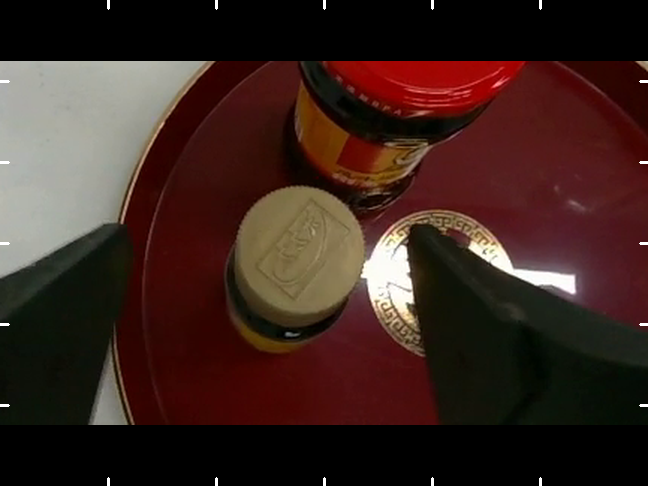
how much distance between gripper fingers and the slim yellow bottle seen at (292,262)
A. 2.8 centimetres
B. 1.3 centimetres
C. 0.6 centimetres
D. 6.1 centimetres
A
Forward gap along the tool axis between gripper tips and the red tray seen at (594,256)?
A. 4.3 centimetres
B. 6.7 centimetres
B
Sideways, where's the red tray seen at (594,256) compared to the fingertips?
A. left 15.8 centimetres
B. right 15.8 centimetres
B
